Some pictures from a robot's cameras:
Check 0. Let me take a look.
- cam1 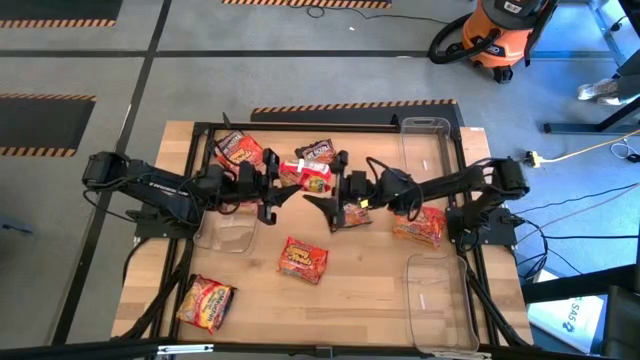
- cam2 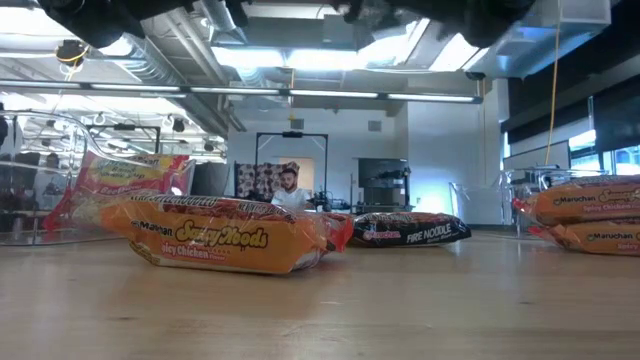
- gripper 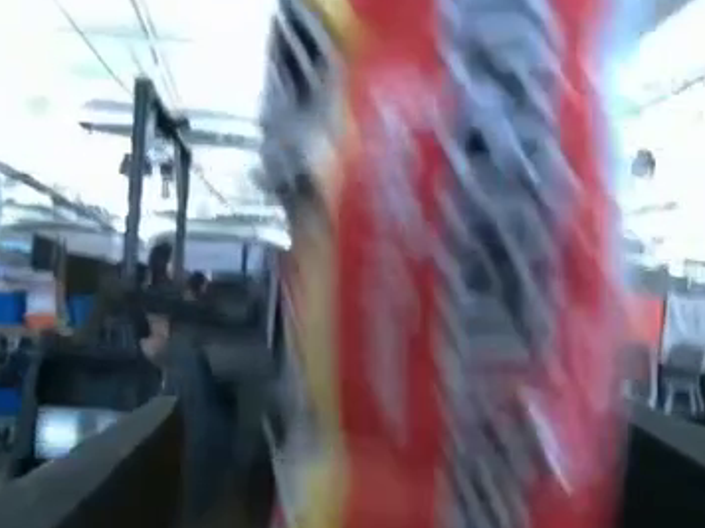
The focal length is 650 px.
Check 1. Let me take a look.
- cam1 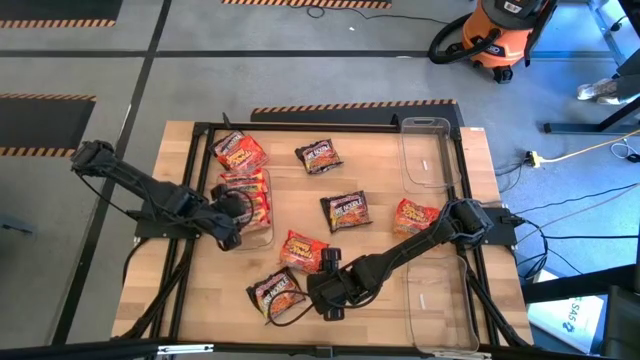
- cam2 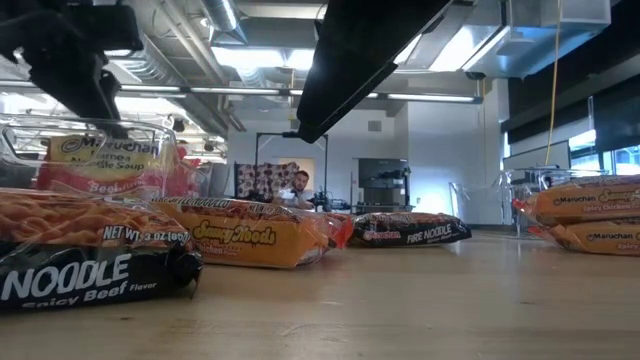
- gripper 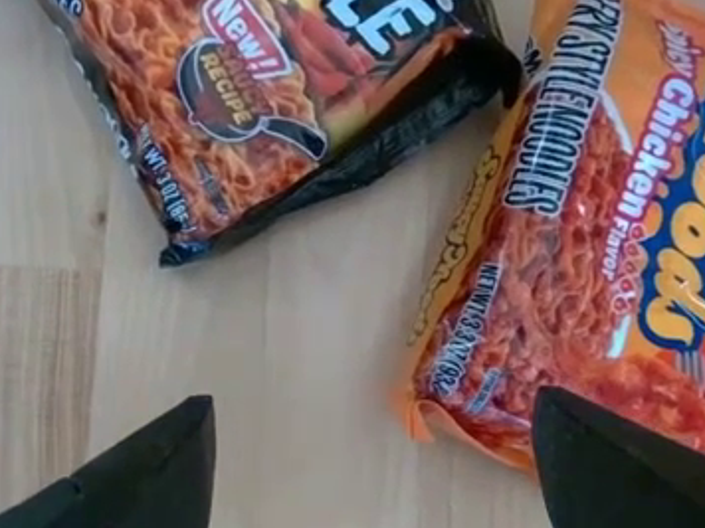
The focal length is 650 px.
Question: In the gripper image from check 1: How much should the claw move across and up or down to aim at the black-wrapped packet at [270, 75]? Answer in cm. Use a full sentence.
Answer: Pointing the fingers straight at the black-wrapped packet at [270, 75] calls for a shift of 1.9 centimeters left and 5.7 centimeters up.

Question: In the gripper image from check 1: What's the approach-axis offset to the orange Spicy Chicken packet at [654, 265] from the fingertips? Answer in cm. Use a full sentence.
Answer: The gripper's remaining advance to be level with the orange Spicy Chicken packet at [654, 265] is 5.2 centimeters.

